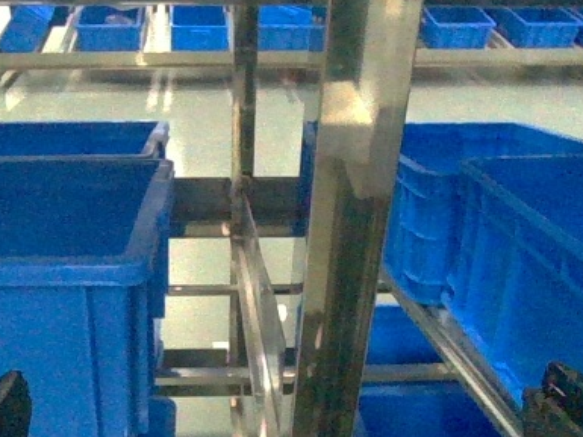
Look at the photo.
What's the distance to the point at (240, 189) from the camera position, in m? 1.065 m.
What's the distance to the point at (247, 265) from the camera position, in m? 0.841 m.
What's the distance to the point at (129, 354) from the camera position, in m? 0.419 m.
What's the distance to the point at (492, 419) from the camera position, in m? 0.585 m.
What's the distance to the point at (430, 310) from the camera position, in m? 0.758 m.
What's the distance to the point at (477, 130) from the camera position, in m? 1.123 m.
